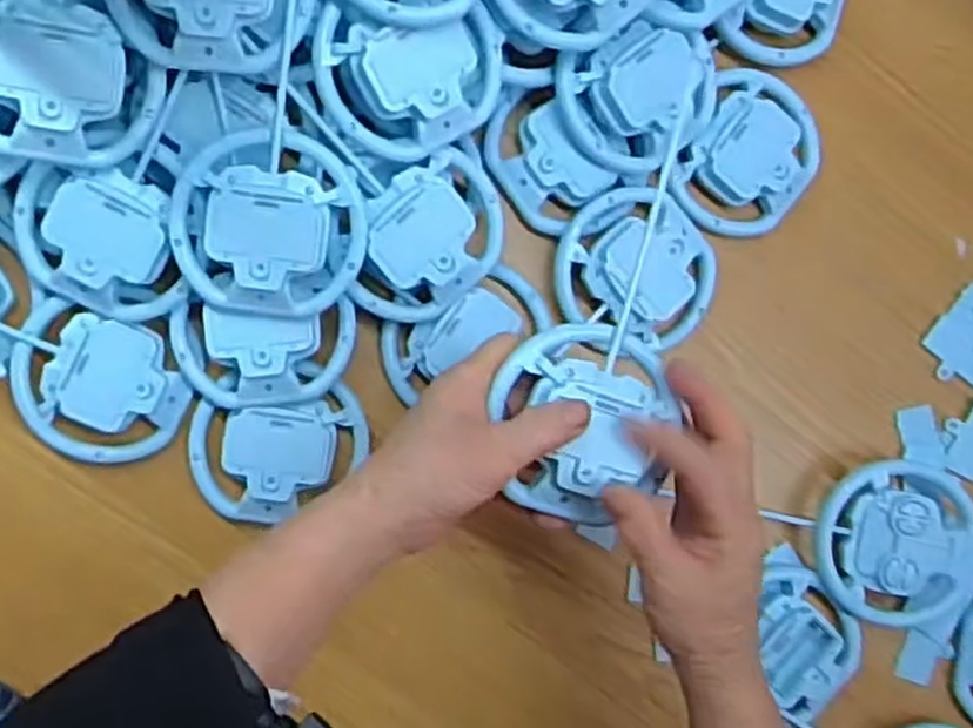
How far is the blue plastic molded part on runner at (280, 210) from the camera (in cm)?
49.4
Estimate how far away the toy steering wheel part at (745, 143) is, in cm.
58.4
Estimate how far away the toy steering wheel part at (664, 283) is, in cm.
56.8
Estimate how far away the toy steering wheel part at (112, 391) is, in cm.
53.5
